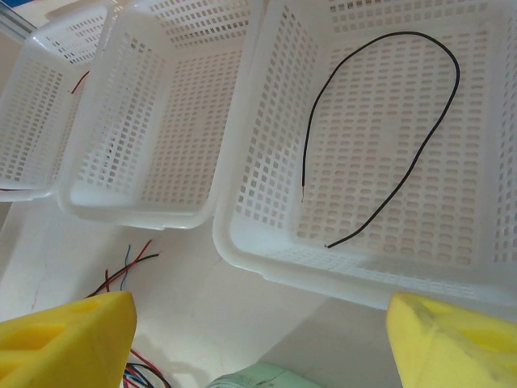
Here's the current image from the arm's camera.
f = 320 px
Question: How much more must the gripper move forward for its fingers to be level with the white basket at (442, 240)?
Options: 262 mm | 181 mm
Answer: 181 mm

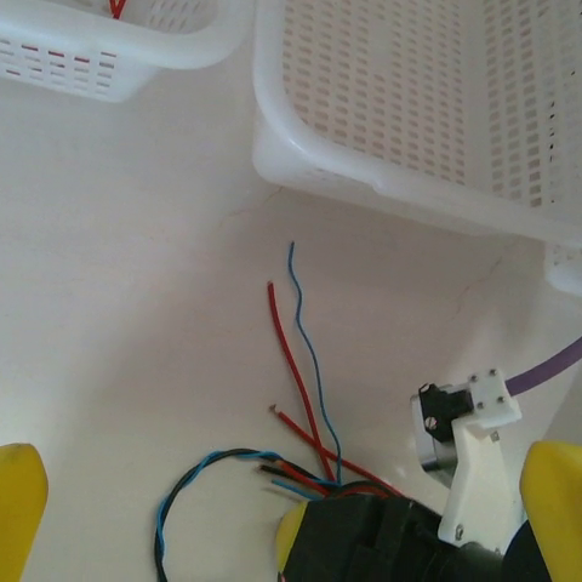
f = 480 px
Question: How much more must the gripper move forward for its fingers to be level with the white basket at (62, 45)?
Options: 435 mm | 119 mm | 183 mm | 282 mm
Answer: 119 mm

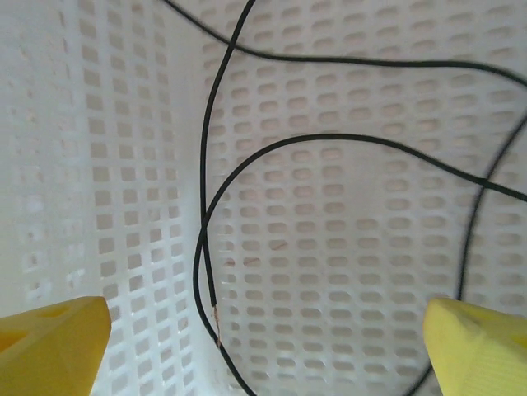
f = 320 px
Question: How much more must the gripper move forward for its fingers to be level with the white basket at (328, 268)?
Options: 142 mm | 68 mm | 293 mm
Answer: 68 mm

